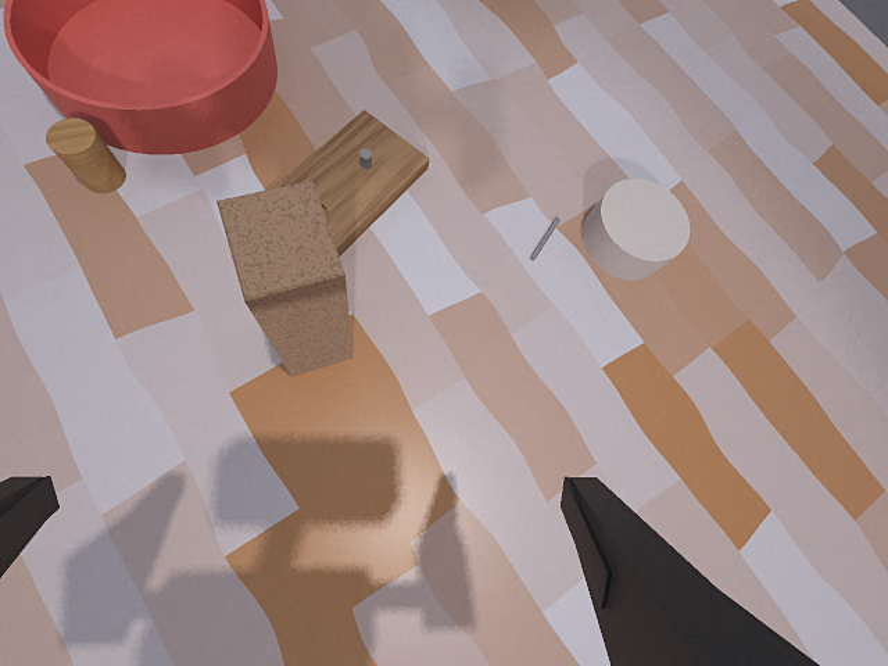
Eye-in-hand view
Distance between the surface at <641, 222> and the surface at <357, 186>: 155 mm
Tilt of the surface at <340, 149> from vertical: 90 degrees
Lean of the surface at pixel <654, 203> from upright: 90 degrees
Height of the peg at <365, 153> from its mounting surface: 9 mm
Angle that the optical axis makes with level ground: 69 degrees
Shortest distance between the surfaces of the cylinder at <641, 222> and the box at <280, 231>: 145 mm
